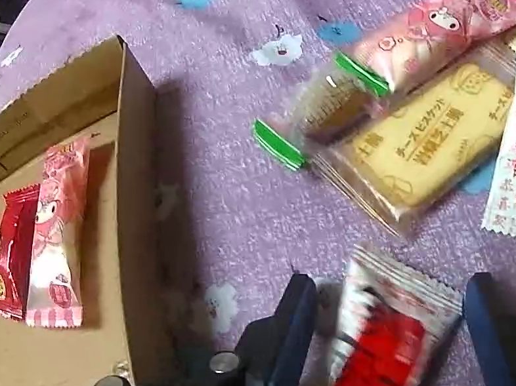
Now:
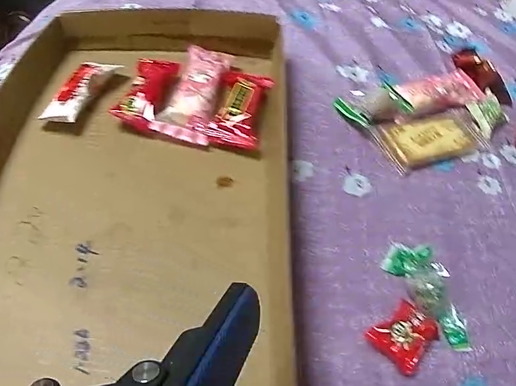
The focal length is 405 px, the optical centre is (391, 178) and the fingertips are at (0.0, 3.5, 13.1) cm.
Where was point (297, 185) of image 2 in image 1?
[221, 344]
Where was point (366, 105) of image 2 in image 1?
[306, 107]
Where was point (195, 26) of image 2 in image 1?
[40, 111]
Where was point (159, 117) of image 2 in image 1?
[27, 297]
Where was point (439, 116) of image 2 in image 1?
[451, 72]
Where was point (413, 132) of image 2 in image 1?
[402, 134]
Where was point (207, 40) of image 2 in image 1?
[65, 119]
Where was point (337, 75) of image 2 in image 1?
[252, 68]
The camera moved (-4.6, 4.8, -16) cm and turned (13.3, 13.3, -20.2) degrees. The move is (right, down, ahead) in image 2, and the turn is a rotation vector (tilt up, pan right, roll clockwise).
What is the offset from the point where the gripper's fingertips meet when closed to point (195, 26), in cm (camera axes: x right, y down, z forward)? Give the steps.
Same point in image 1: (40, 111)
Lens distortion: too large to triangulate
Depth ≈ 28.1 cm
Right of the camera ≈ -15.7 cm
Down from the camera ≈ -12.2 cm
Offset = (right, down, depth) - fingertips = (-15.7, -12.2, 28.1) - (0.0, 3.5, 13.1) = (-15.7, -15.7, 15.0) cm
Between the fingers? no
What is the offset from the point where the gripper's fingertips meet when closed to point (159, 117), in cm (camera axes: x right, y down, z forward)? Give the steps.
Same point in image 1: (27, 297)
Lens distortion: too large to triangulate
Depth ≈ 22.9 cm
Right of the camera ≈ -15.0 cm
Down from the camera ≈ -4.0 cm
Offset = (right, down, depth) - fingertips = (-15.0, -4.0, 22.9) - (0.0, 3.5, 13.1) = (-15.0, -7.5, 9.8) cm
Between the fingers? no
